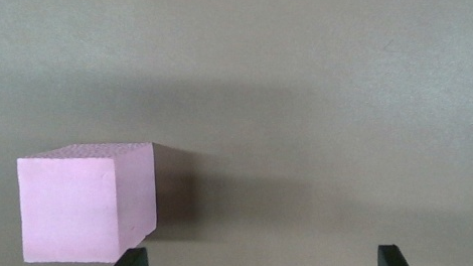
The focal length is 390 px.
The Euclidean distance from the gripper fingertips to the pale pink block at [88, 195] is 12.5 cm.
